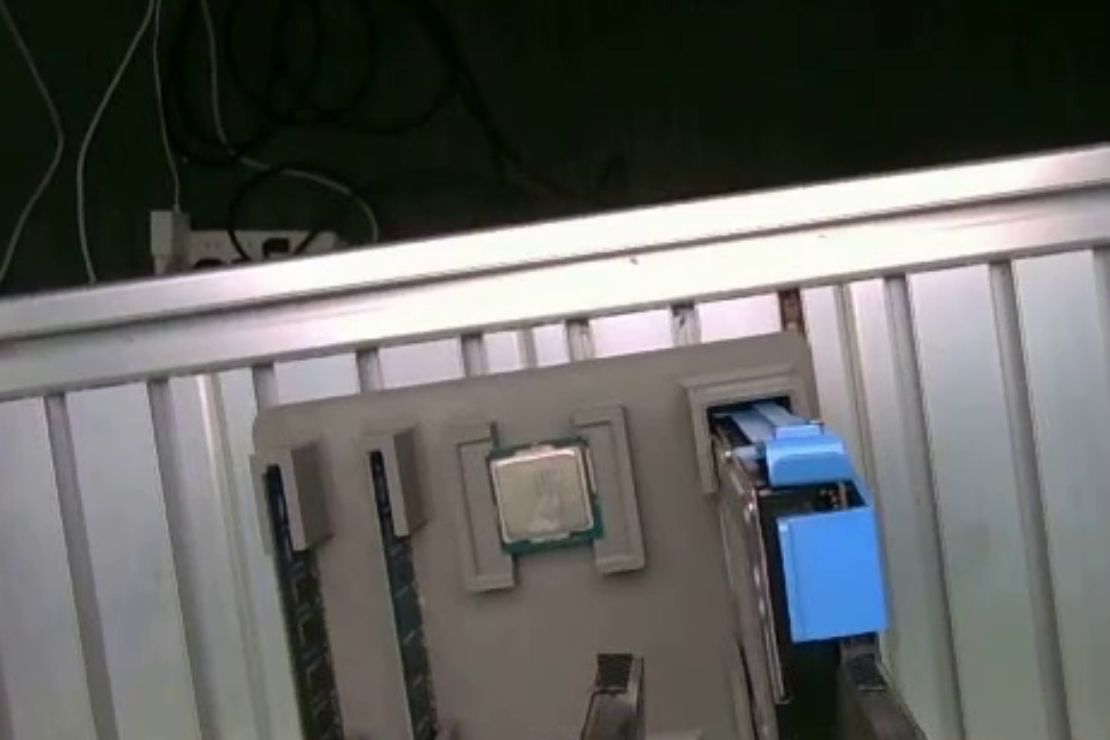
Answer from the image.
> Teleop here, how wide is the processor chip so I can set the jaws?
Around 1.3 inches, I'd say.
> Depth reading at the processor chip?
Its depth is about 13.2 inches.
> From the camera's point of view, which is nearer: the grey holder tray or the disk?
The nearer one is the disk.
